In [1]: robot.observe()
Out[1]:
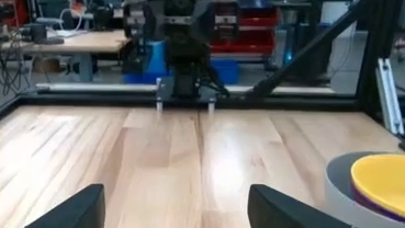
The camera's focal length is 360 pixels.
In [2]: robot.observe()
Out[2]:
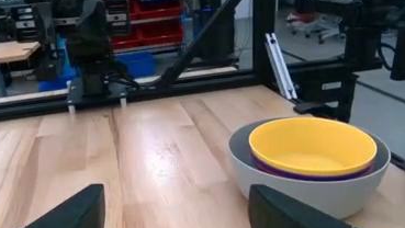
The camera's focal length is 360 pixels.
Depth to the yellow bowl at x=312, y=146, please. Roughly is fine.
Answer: 42 cm
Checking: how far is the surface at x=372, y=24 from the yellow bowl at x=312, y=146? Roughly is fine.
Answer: 47 cm
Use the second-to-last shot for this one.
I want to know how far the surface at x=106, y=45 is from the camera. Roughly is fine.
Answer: 221 cm
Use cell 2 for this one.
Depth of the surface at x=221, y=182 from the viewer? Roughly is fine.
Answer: 44 cm
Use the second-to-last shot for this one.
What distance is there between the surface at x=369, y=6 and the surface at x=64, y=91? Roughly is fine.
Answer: 64 cm
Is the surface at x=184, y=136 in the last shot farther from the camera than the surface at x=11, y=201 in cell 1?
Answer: yes
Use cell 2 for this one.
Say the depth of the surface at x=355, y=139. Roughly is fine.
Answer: 39 cm
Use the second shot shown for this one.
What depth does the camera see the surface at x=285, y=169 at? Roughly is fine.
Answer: 34 cm
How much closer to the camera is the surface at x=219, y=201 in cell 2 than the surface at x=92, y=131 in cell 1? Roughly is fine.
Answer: 22 cm
